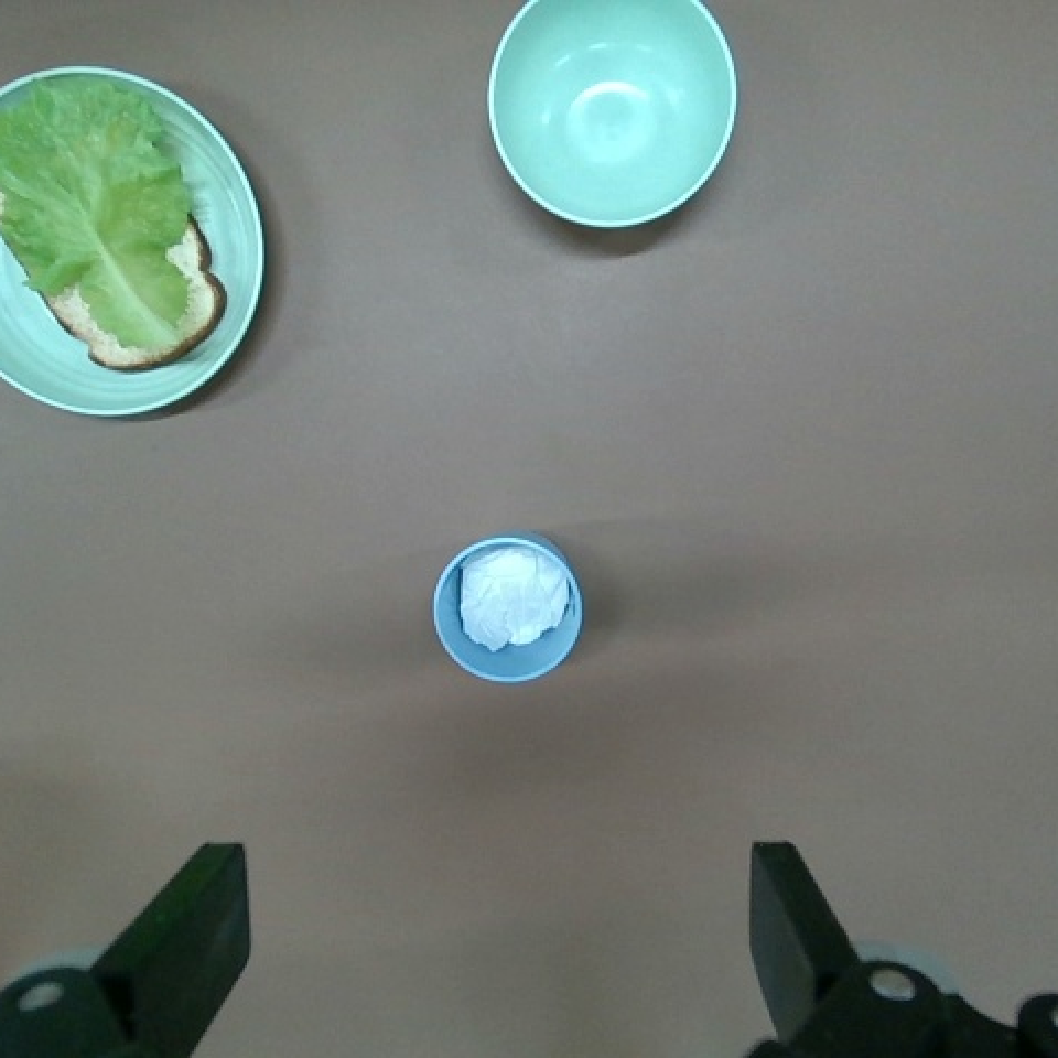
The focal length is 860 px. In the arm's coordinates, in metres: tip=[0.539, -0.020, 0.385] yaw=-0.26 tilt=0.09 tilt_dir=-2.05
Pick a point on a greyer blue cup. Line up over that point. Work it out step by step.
Greyer blue cup: pixel (512, 662)
Going straight down, the gripper lands at: (548, 550)
Offset right in the image ≈ -0.023 m
Offset up in the image ≈ -0.068 m
Image right, in the arm's axes = (cos(yaw), sin(yaw)) = (cos(-0.26), sin(-0.26)) = (0.966, -0.257)
Image up, in the arm's axes = (-sin(yaw), cos(yaw)) = (0.257, 0.966)
Move = offset right * image right + offset up * image up = -0.023 * (0.966, -0.257) + (-0.068) * (0.257, 0.966) = (-0.040, -0.060) m
New position = tip + move = (0.539, -0.020) + (-0.040, -0.060) = (0.499, -0.080) m
Distance to move = sqrt((-0.040)^2 + (-0.060)^2) = 0.072 m
Lined up already (within 0.02 m)? 0.072 >= 0.02, so no
